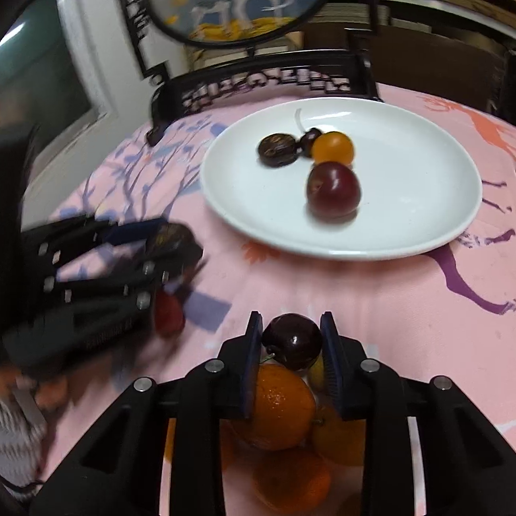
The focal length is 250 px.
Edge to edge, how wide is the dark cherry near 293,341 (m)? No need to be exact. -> 0.03 m.
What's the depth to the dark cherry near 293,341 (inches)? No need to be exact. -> 4 in.
